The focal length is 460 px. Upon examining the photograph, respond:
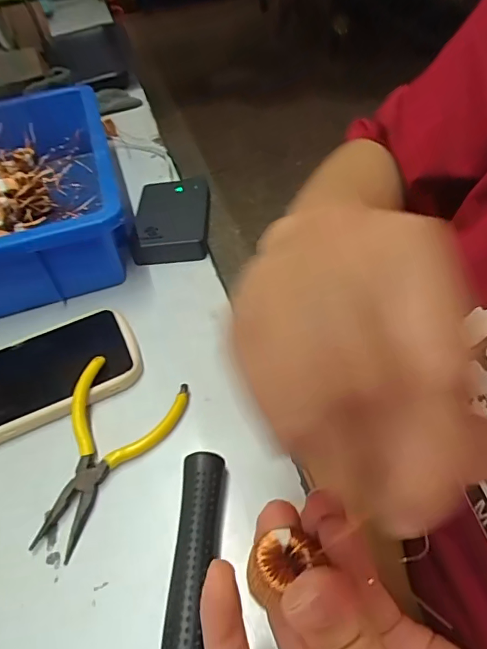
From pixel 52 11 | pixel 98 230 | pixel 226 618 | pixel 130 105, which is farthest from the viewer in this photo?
pixel 52 11

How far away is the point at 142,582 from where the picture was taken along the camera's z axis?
247mm

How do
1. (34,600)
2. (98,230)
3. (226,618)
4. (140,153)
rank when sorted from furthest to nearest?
(140,153)
(98,230)
(34,600)
(226,618)

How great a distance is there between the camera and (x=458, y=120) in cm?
21.8

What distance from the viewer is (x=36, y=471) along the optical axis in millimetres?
295

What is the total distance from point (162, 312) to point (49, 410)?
0.376 feet

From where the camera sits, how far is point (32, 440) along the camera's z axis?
0.308 meters

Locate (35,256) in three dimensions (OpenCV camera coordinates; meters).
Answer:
(-0.152, -0.050, 0.339)

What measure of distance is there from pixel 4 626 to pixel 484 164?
1.081 feet

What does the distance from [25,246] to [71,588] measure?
22.2 cm

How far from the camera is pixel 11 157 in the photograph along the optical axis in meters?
0.498

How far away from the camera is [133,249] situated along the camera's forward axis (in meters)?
0.410

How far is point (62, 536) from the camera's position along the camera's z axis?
0.862 ft

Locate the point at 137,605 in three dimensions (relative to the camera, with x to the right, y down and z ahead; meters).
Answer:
(-0.055, 0.146, 0.240)

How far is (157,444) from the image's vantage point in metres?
0.295

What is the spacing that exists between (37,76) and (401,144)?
0.537 metres

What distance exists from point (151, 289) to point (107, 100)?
0.373 meters

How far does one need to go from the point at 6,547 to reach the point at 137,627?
0.091m

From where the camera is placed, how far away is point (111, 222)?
0.345m

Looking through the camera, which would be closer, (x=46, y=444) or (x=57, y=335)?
(x=46, y=444)

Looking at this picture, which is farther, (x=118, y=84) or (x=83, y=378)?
(x=118, y=84)

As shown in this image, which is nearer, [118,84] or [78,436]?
[78,436]

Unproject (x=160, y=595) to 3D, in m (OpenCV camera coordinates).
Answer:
(-0.043, 0.142, 0.243)
